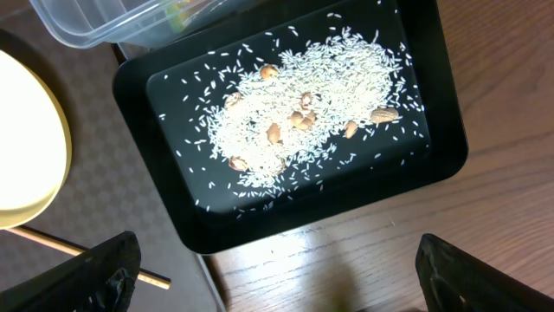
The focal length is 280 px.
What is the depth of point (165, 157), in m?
0.280
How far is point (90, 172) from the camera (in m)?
0.292
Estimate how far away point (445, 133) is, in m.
0.262
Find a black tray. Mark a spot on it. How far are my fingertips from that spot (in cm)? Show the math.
Where the fingertips would meet: pixel (273, 258), depth ~ 9.5 cm
Black tray: pixel (420, 160), depth ~ 28.4 cm
Forward = object depth - fingertip depth = 28.4 - 9.5 = 18.9 cm
Right of the fingertips ~ 14.8 cm
Down from the fingertips ~ -2.9 cm
Distance = sqrt(forward**2 + right**2 + down**2) = sqrt(18.9**2 + 14.8**2 + (-2.9)**2) = 24.2 cm
